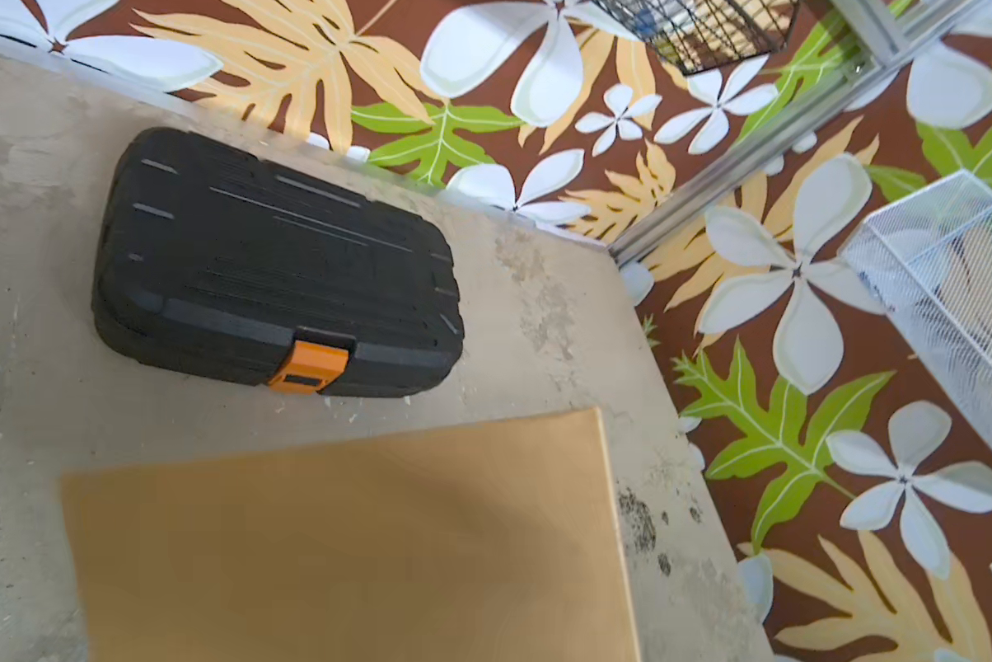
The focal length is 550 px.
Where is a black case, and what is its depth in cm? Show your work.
Position in the image: (266, 262)
Edge pixels: (100, 235), (459, 307)
Size in pixels = sqrt((459 - 100)**2 + (307 - 235)**2) = 366 px
Real size ~ 23.5 cm
Distance from the camera = focal length * real size / size in pixels = 550 * 23.5 / 366 = 35.3 cm
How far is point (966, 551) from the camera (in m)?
0.507
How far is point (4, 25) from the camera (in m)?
0.400
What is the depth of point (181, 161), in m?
0.337
